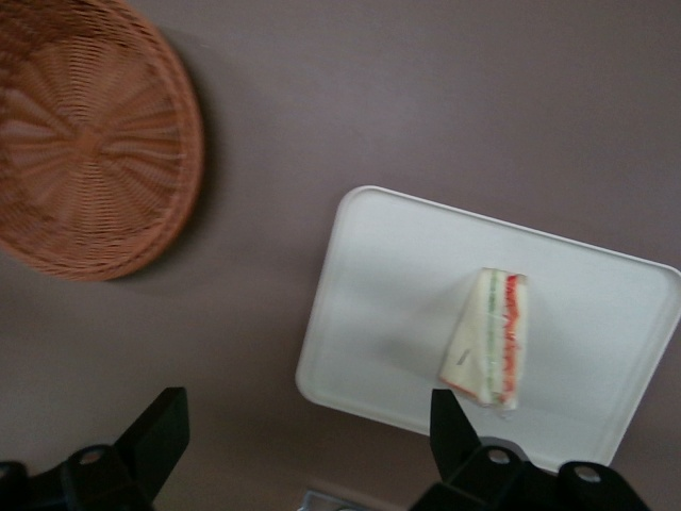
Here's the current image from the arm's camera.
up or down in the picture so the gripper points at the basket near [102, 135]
Up.
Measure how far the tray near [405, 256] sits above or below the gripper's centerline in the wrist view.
0.009 m up.
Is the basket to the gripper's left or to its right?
Left.
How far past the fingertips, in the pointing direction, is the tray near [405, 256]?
0.295 m.
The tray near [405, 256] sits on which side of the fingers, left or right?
Right.
